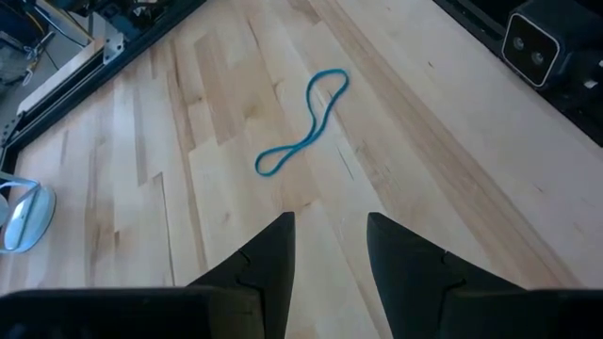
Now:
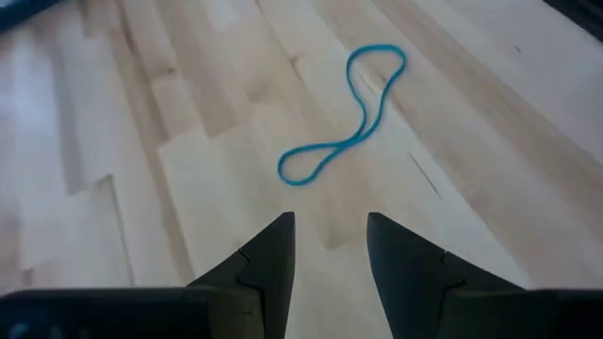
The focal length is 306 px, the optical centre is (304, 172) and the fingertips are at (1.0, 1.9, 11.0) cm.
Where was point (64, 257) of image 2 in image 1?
[134, 227]
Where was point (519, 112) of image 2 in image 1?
[420, 114]
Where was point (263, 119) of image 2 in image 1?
[251, 130]
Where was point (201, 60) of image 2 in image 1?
[218, 90]
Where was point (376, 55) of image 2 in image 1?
[329, 77]
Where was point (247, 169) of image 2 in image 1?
[237, 165]
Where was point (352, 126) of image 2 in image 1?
[305, 132]
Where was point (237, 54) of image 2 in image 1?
[241, 83]
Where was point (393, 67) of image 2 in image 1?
[338, 85]
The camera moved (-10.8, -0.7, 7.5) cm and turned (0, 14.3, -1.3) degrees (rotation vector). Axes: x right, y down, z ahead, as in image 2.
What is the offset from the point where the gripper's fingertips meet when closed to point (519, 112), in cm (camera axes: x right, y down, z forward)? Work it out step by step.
In image 1: (420, 114)
Lens distortion: small
Corrected for the turn = (420, 114) rotated by (0, -14.3, 1.3) degrees = (340, 119)
Parallax in x = 340 − 519 = -179 px
Pixels from centre = 340 − 304 = 36 px
Depth = (focal length × move right − pixels from centre × move ahead) / parallax = (306 × (-10.8) − 36 × 7.5) / (-179) = (-3304.8 − 270) / (-179) = -3574.8 / (-179) = 20.0 cm
Right of the camera ≈ 14.3 cm
Down from the camera ≈ -3.9 cm
From the fingertips = (right, down, depth) − fingertips = (14.3, -3.9, 20.0) − (1.0, 1.9, 11.0) = (13.3, -5.8, 9.0) cm
If I closed now, would that point be between the fingertips? no
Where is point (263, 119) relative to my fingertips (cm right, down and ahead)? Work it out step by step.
In image 1: (251, 130)
Lens distortion: small
Corrected for the turn = (251, 130) rotated by (0, -14.3, 1.3) degrees = (168, 124)
Parallax in x = 168 − 263 = -95 px
Pixels from centre = 168 − 304 = -136 px
Depth = (focal length × move right − pixels from centre × move ahead) / parallax = (306 × (-10.8) − (-136) × 7.5) / (-95) = (-3304.8 − (-1020)) / (-95) = -2284.8 / (-95) = 24.1 cm
Right of the camera = (x − centre x) × depth / focal length = (263 − 304) × 24.1 / 306 = -3.2 cm
Down from the camera = (y − centre y) × depth / focal length = (119 − 172) × 24.1 / 306 = -4.2 cm
From the fingertips = (right, down, depth) − fingertips = (-3.2, -4.2, 24.1) − (1.0, 1.9, 11.0) = (-4.2, -6.1, 13.1) cm
If I closed now, would that point be between the fingertips? no
